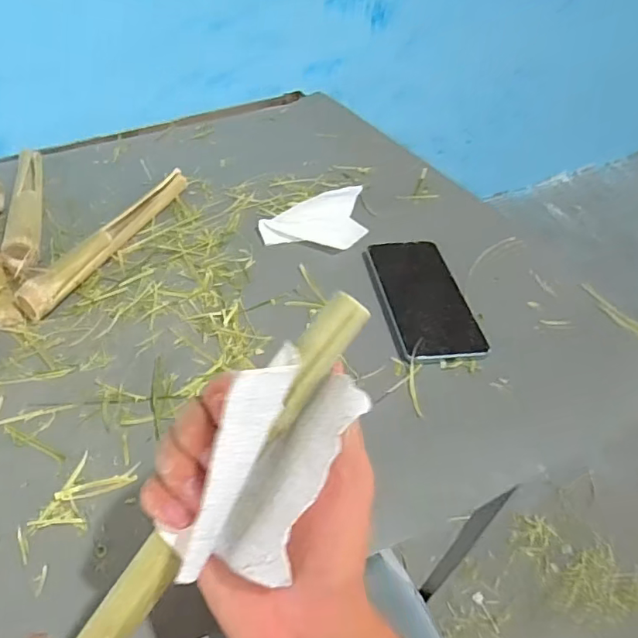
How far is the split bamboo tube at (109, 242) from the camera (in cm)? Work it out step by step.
Edges: (20, 312), (181, 170)
True span ≈ 22.9 cm
Apparent span = √((181 - 20)² + (312 - 170)²) = 215 px
Focal length ≈ 540 px
Distance = focal length × true span / apparent span = 540 × 22.9 / 215 = 57.5 cm
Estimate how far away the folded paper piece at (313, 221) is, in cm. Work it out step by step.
Edges: (257, 225), (356, 201)
True span ≈ 11.2 cm
Apparent span = √((356 - 257)² + (225 - 201)²) = 102 px
Distance = focal length × true span / apparent span = 540 × 11.2 / 102 = 59.3 cm
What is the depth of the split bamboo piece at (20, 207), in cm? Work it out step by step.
Edges: (34, 151), (15, 277)
True span ≈ 14.7 cm
Apparent span = √((34 - 15)² + (277 - 151)²) = 127 px
Distance = focal length × true span / apparent span = 540 × 14.7 / 127 = 62.5 cm
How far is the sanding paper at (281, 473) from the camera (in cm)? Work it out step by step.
Edges: (297, 349), (175, 584)
True span ≈ 11.9 cm
Apparent span = √((297 - 175)² + (584 - 349)²) = 265 px
Distance = focal length × true span / apparent span = 540 × 11.9 / 265 = 24.2 cm
